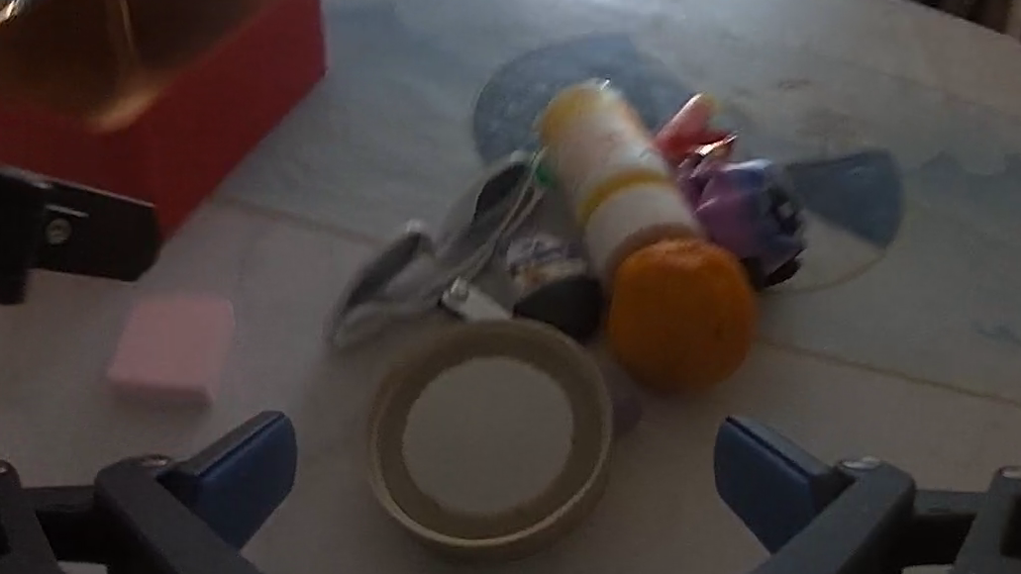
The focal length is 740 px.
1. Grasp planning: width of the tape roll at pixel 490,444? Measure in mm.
about 66 mm
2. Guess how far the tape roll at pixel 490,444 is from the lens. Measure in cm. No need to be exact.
about 20 cm
